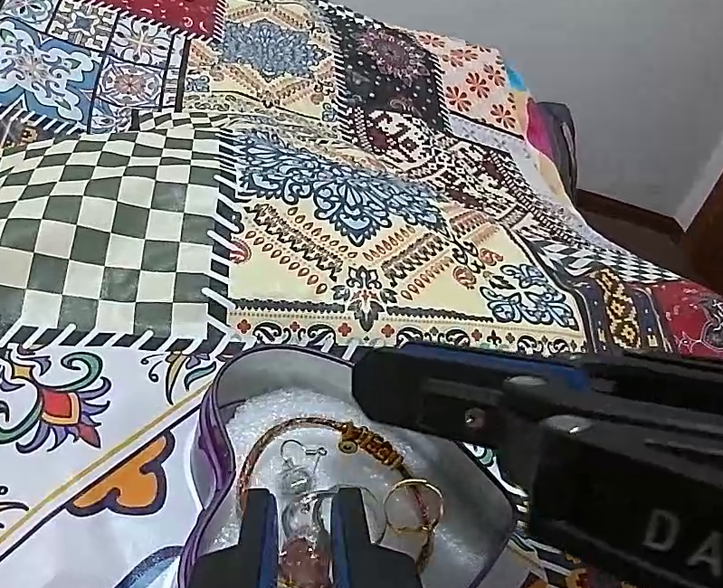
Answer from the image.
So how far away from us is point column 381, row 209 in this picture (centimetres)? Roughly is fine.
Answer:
27
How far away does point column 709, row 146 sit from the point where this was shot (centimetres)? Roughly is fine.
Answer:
185
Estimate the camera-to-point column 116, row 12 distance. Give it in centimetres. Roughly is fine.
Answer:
49
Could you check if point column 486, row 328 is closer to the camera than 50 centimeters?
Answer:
yes
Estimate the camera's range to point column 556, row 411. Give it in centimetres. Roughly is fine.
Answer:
9
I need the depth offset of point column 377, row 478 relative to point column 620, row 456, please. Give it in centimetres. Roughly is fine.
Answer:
9
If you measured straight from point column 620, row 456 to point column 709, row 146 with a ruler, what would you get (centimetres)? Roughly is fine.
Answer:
233
